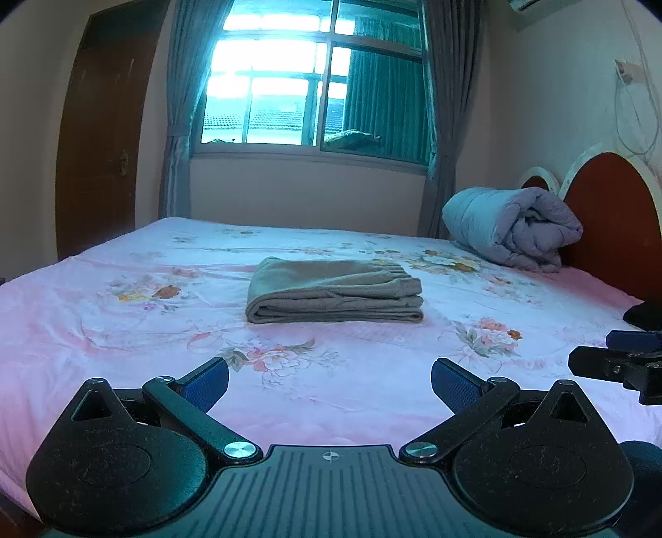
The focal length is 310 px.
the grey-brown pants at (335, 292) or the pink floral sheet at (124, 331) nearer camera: the pink floral sheet
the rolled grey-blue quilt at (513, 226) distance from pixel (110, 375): 50 inches
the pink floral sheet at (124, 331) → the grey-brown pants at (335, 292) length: 14 inches
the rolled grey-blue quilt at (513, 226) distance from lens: 41 inches
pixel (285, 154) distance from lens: 73 inches
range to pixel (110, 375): 11 inches
